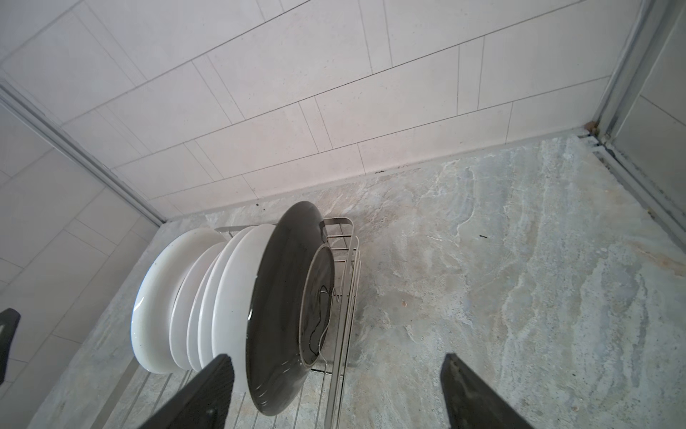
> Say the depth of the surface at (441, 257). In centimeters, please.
39.8
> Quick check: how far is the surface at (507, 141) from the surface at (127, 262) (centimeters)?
107.0
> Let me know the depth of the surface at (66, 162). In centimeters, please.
63.7
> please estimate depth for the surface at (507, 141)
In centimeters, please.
51.6
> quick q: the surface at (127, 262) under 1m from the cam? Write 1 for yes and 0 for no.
1
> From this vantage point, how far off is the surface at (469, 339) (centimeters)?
31.8
